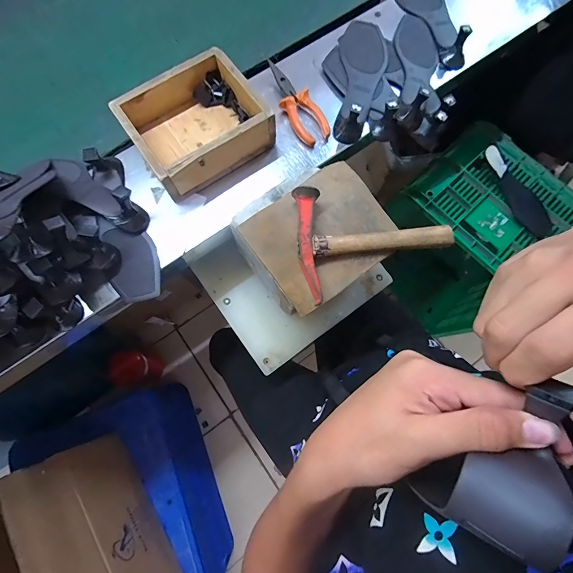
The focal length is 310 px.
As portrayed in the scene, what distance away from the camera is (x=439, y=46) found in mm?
532

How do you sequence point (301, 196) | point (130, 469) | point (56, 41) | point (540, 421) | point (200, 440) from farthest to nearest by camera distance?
point (200, 440)
point (130, 469)
point (56, 41)
point (301, 196)
point (540, 421)

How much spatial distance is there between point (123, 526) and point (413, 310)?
43.25 inches

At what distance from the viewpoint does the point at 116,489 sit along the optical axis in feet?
2.295

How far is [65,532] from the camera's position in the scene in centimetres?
53.9

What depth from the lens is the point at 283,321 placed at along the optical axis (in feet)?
1.782

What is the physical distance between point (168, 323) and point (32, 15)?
2.823ft

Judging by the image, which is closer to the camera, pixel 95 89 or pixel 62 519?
pixel 62 519

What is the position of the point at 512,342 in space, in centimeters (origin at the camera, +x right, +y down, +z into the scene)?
(11.5, 2.9, 16.0)

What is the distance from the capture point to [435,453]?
0.166 meters

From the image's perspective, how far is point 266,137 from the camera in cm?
45.6

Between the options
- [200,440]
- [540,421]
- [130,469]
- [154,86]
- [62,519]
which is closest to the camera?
[540,421]

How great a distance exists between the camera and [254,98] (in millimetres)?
436

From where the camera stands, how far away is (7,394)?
803 mm

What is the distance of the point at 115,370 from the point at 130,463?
289 millimetres

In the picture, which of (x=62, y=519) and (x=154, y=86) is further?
(x=62, y=519)

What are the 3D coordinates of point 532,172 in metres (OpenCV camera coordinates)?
(0.579, -0.268, 0.737)

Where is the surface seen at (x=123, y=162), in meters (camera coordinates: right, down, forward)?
(-0.249, -0.189, 0.479)

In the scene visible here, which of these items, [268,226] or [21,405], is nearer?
[268,226]

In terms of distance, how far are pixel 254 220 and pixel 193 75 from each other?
0.257 metres

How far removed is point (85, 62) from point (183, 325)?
82.1cm

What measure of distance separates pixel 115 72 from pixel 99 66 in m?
0.031

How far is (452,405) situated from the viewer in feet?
0.586
